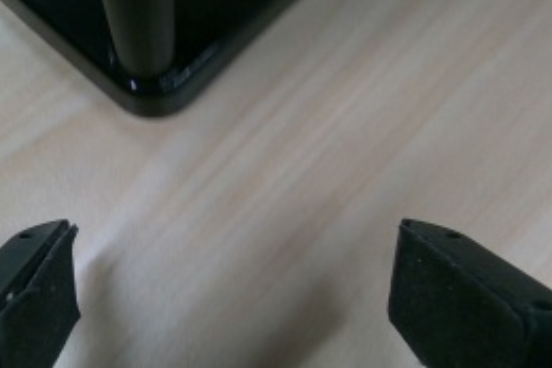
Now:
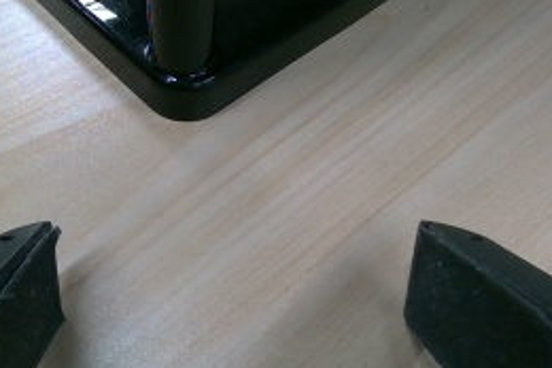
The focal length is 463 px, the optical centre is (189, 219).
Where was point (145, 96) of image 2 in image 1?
[113, 95]
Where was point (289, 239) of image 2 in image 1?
[268, 237]
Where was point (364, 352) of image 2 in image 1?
[338, 337]
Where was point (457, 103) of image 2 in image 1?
[426, 69]
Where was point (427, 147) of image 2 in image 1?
[396, 124]
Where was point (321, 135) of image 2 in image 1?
[293, 120]
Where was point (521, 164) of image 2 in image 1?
[484, 134]
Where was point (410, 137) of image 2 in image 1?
[380, 114]
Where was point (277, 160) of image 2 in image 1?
[251, 154]
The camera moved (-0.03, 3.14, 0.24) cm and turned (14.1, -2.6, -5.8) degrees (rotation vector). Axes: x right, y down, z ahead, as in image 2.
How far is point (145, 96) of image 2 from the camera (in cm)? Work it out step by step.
Same point in image 1: (113, 95)
Lens distortion: small
Corrected for the turn = (113, 95) rotated by (-14.1, 2.6, 5.8) degrees = (144, 206)
Shift in y = 206 - 96 = 110 px
Pixels from centre = 206 - 219 = -13 px
Depth = (focal length · move down - pixels from centre · move ahead) / shift = (463 · 3.14 - (-13) · 0.24) / 110 = (1453.82 - (-3.12)) / 110 = 1456.94 / 110 = 13.2 cm
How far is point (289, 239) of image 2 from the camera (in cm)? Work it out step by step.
Same point in image 1: (268, 237)
Lens distortion: small
Corrected for the turn = (268, 237) rotated by (-14.1, 2.6, 5.8) degrees = (285, 365)
Shift in y = 365 - 239 = 126 px
Pixels from centre = 365 - 219 = 146 px
Depth = (focal length · move down - pixels from centre · move ahead) / shift = (463 · 3.14 - 146 · 0.24) / 126 = (1453.82 - 35.04) / 126 = 1418.78 / 126 = 11.3 cm
